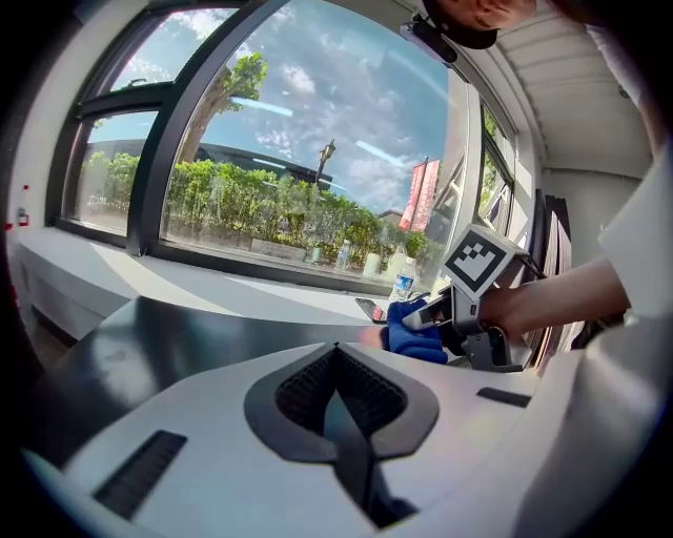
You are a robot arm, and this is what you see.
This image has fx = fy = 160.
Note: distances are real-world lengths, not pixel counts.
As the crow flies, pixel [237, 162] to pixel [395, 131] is 0.808 m.
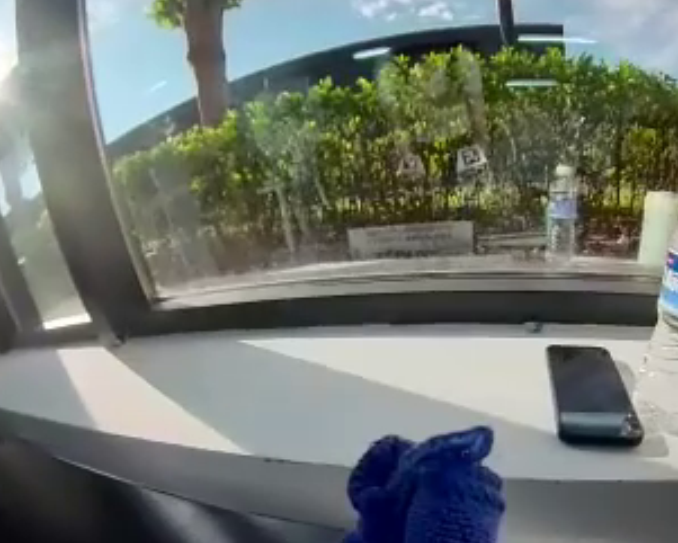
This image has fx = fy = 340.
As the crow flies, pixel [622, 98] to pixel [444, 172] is 0.298 m.
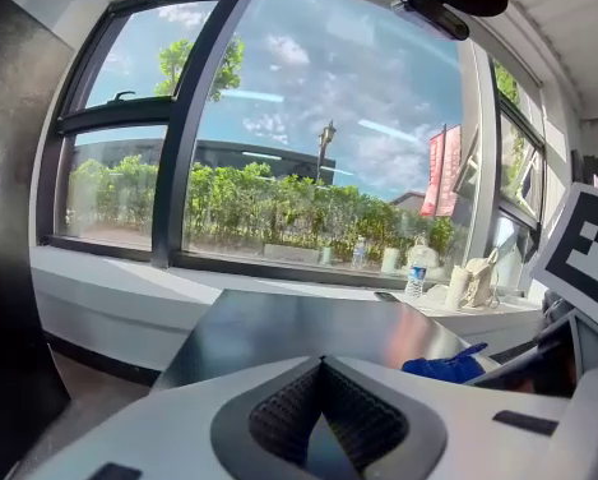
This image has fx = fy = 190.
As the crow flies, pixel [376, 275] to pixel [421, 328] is 0.638 m.
